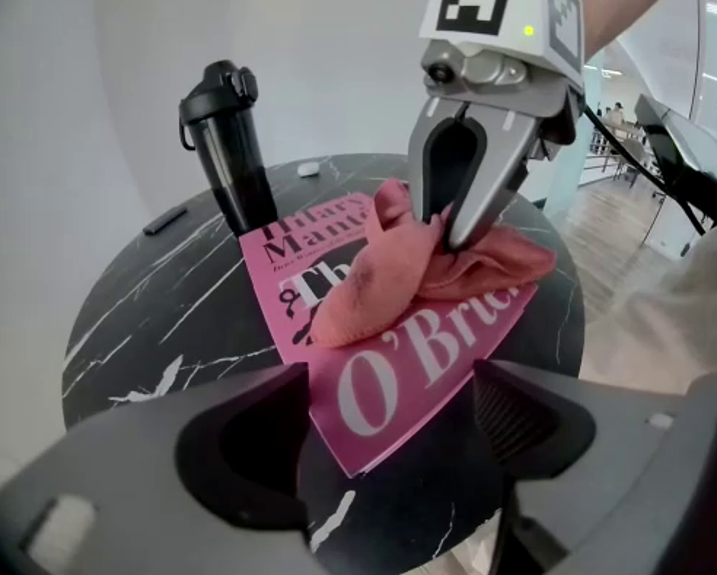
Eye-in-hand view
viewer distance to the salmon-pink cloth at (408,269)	0.129 m
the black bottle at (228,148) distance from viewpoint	0.213 m
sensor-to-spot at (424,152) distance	0.141 m
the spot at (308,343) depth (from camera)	0.130 m
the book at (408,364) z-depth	0.112 m
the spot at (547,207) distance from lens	1.402 m
